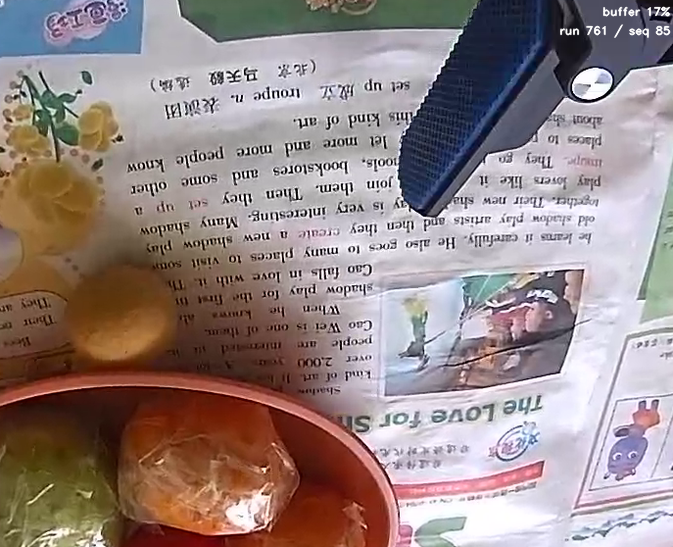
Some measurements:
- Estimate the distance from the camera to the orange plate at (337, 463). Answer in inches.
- 6.3 in.
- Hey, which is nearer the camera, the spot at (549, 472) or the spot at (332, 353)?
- The spot at (332, 353) sits closer.
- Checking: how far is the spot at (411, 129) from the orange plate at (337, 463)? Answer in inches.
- roughly 3.5 in
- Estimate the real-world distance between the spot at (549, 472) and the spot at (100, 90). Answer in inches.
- That's roughly 7.4 in.
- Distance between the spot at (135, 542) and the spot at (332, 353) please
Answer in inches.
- 2.9 in or so.
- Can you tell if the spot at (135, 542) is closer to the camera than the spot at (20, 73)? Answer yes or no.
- No
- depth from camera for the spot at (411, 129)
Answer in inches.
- I'd estimate 4.6 in.
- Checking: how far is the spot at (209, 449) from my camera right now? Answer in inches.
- The camera is 5.2 in from the spot at (209, 449).
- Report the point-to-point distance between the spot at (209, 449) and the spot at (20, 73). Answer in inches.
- Around 3.8 in.
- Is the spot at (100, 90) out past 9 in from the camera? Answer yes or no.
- No
